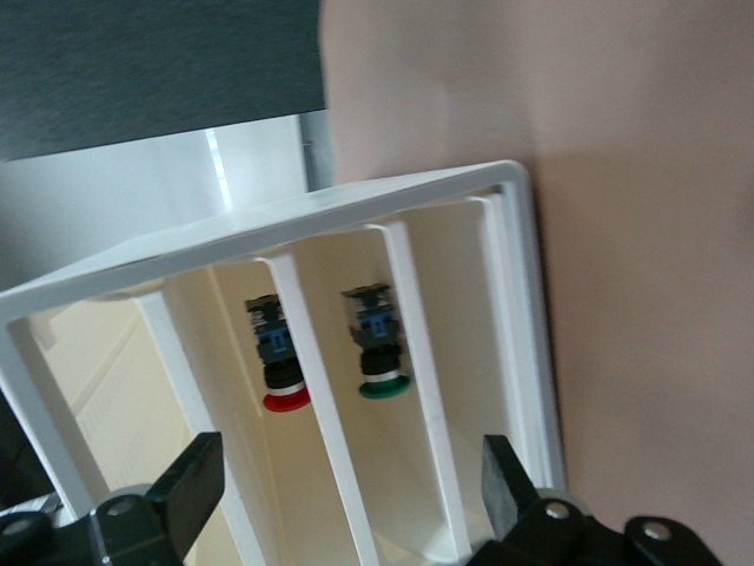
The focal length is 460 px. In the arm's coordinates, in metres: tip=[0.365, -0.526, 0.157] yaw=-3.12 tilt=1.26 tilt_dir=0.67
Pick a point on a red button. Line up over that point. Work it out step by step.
Red button: pixel (279, 362)
Where the gripper would land: (680, 329)
Error right in the picture ≈ -0.134 m
Error up in the picture ≈ -0.086 m
Picture right, in the arm's axes = (cos(yaw), sin(yaw)) = (cos(-3.12), sin(-3.12)) = (-1.000, -0.022)
Picture up, in the arm's axes = (-sin(yaw), cos(yaw)) = (0.022, -1.000)
Move = error right × picture right + error up × picture up = -0.134 × (-1.000, -0.022) + (-0.086) × (0.022, -1.000) = (0.132, 0.089) m
Goal = tip + move = (0.365, -0.526) + (0.132, 0.089) = (0.497, -0.437) m
Distance to move = √(0.132² + 0.089²) = 0.159 m
Lined up to begin with (within 0.02 m)? 0.159 ≥ 0.02, so no
